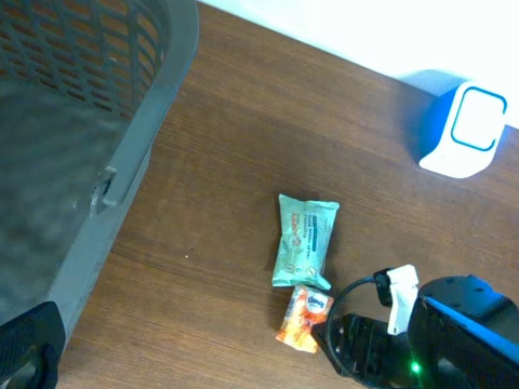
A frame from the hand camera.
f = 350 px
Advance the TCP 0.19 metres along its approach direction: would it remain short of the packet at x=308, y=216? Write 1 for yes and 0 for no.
1
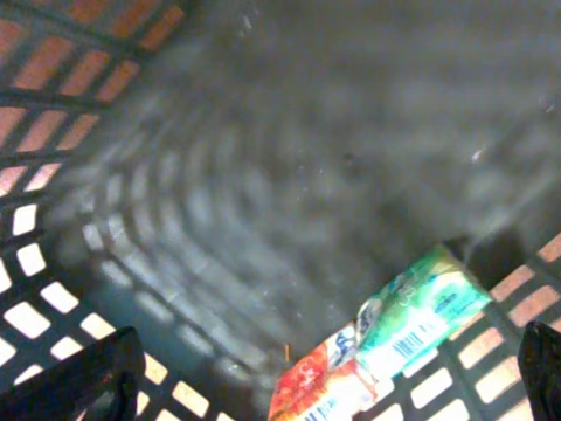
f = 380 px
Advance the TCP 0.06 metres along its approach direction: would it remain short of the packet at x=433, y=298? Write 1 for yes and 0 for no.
1
